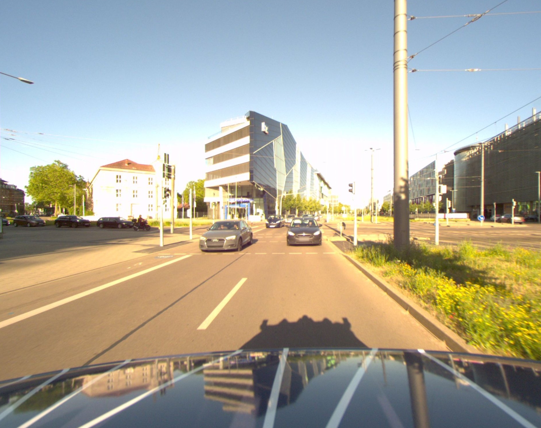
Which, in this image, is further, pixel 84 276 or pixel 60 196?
pixel 60 196

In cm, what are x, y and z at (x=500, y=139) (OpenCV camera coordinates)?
(6251, -2024, 6773)

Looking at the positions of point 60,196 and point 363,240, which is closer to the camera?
point 363,240

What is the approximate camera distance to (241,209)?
6901cm

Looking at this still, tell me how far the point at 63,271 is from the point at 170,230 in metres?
21.6

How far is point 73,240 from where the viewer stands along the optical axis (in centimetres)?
1751

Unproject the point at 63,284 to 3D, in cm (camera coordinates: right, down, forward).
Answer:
(-546, 185, 731)

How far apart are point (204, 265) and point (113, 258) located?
4.23 metres

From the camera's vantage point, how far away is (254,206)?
65735 millimetres

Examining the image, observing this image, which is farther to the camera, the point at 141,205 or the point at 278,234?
the point at 141,205

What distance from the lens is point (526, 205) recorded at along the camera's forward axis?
2272 inches

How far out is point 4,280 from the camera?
7.42 m

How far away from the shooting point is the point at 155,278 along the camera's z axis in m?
7.56

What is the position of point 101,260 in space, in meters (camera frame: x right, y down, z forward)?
(-6.45, 1.78, 10.54)

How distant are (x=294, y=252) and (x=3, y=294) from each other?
891 centimetres

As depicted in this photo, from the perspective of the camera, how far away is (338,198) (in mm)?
50700

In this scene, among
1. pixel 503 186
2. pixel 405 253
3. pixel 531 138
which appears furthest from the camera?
pixel 503 186

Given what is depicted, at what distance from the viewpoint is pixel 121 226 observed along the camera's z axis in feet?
109

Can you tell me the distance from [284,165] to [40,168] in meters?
71.0

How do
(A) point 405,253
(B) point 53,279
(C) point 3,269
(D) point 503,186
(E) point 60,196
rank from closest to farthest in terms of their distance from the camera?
(A) point 405,253, (B) point 53,279, (C) point 3,269, (D) point 503,186, (E) point 60,196

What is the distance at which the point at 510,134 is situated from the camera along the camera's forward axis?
63169 mm

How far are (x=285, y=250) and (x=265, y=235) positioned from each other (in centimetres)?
832

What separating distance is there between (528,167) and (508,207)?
12.7 meters
